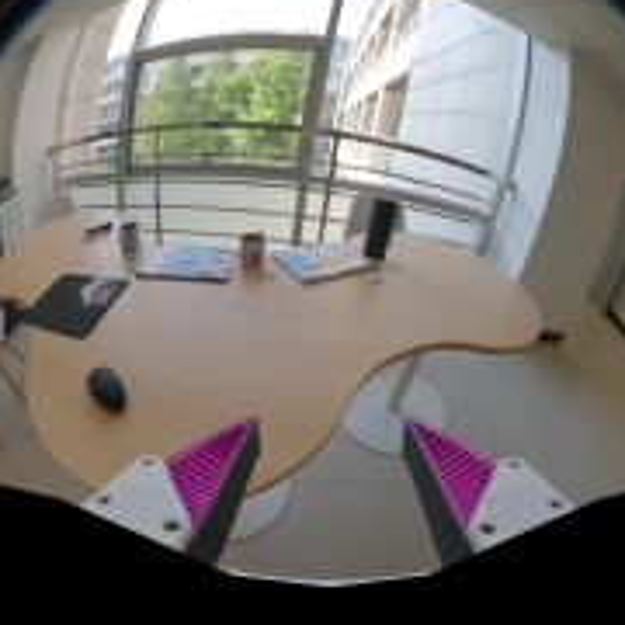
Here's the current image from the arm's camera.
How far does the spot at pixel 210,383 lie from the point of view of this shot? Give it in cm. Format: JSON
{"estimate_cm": 45.1}
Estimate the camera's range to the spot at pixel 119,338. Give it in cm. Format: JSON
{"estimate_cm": 50.1}
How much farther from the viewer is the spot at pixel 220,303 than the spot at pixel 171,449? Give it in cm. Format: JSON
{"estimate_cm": 26.5}
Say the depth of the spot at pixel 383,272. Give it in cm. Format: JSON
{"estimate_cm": 77.9}
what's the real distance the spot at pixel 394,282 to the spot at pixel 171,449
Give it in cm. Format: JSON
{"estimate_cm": 61.6}
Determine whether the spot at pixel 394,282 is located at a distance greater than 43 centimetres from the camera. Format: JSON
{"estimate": true}
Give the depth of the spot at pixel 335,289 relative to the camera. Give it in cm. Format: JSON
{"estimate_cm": 69.1}
